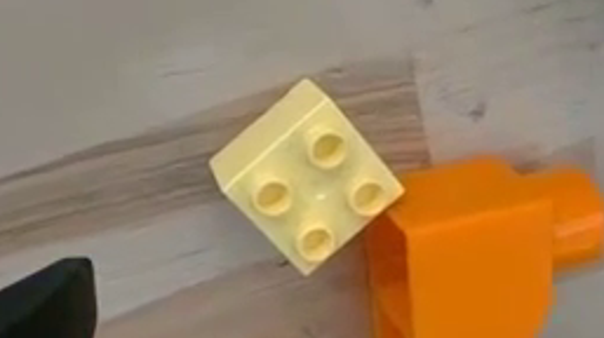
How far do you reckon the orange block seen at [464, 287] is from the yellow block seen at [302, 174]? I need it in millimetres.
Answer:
47 mm
